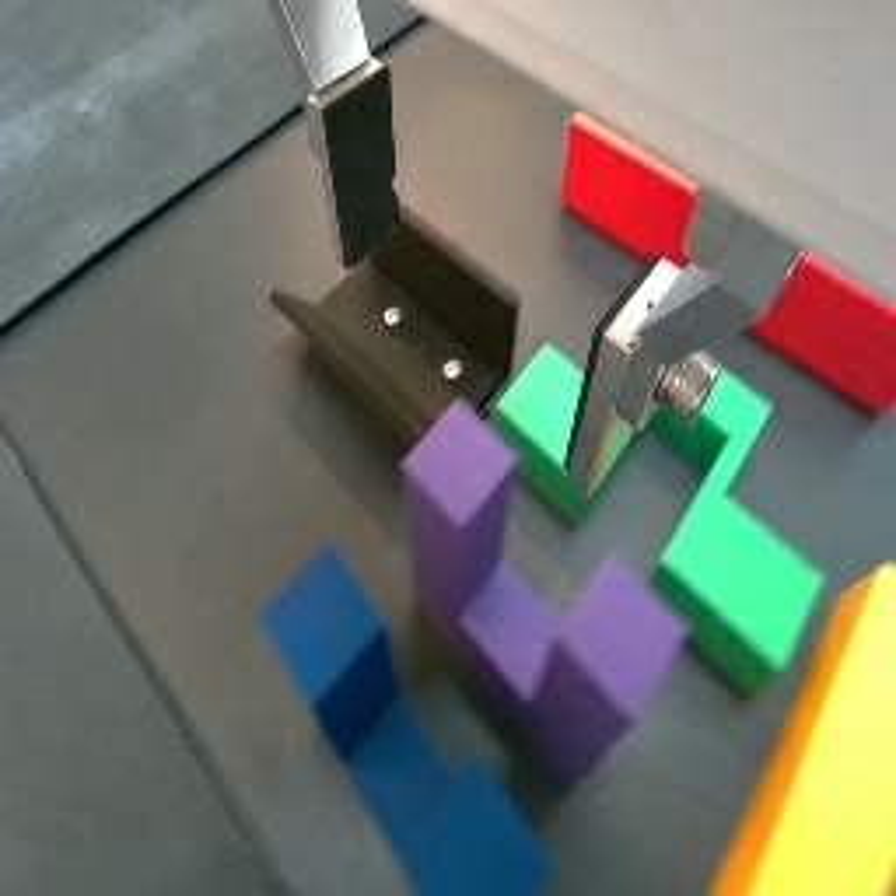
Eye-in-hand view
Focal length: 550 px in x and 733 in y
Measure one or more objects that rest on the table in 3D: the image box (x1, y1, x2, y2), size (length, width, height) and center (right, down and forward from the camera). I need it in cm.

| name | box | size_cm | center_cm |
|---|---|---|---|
| blue block | [262, 546, 399, 756] | [3.2, 2.9, 10.1] | [-3.9, 7.0, 21.6] |
| purple block | [458, 556, 686, 784] | [7.0, 3.4, 10.0] | [4.0, 6.1, 22.3] |
| purple block | [402, 402, 514, 634] | [3.3, 3.2, 10.0] | [0.5, 3.3, 24.1] |

